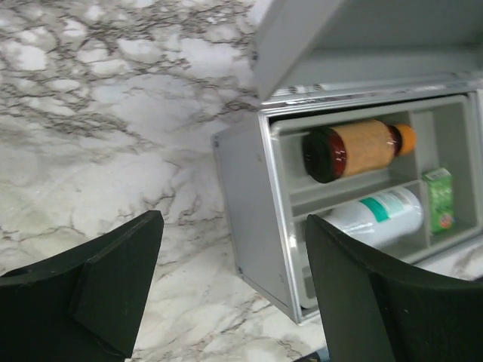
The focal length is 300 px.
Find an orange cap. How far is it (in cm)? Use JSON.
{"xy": [408, 135], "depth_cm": 26.0}
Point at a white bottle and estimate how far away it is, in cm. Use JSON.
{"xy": [378, 219], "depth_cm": 23.7}
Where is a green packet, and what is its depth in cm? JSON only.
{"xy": [438, 180], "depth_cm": 29.8}
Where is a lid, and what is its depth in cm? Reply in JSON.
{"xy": [311, 41], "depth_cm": 14.2}
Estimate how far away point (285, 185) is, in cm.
21.3
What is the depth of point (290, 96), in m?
0.205
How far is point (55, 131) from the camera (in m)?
0.257
